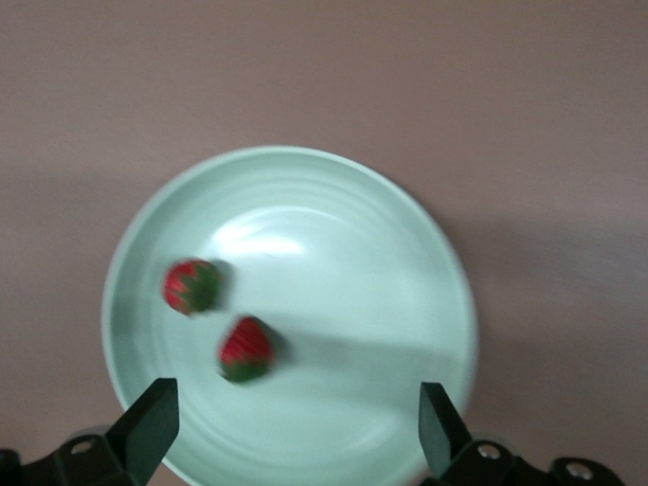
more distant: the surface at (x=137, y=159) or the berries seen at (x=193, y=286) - The surface at (x=137, y=159)
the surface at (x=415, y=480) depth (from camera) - 23.2 cm
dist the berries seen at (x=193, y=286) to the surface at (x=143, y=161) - 8.8 cm
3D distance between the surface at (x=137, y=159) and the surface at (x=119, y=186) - 2.0 cm
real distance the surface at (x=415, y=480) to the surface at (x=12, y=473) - 20.3 cm
